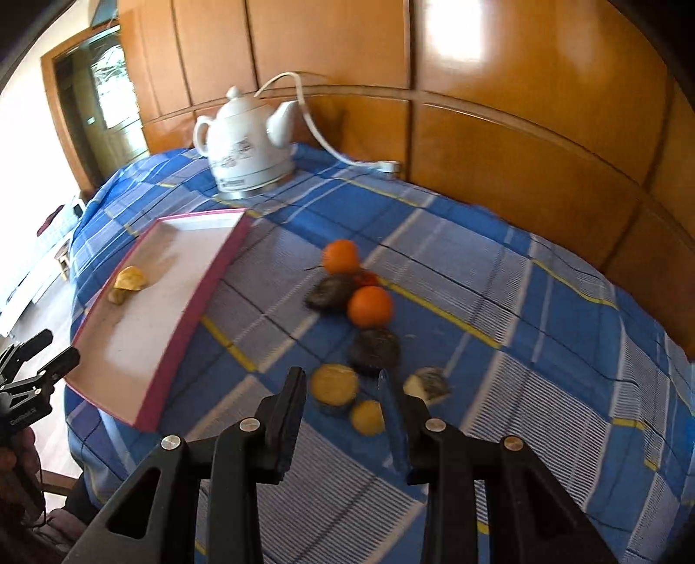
**What's the depth of the dark wrinkled fruit at (374, 350) in this frame?**
209 millimetres.

**What's the depth of the point at (195, 329) in this frame?**
245 millimetres.

**What's the depth of the point at (238, 366) in this frame?**
223 millimetres.

**What's the depth of the point at (295, 346) in this frame?**
236 millimetres.

**What's the depth of the point at (322, 195) in this frame?**
384 millimetres.

**What's the depth of the point at (384, 197) in this frame?**
378 millimetres.

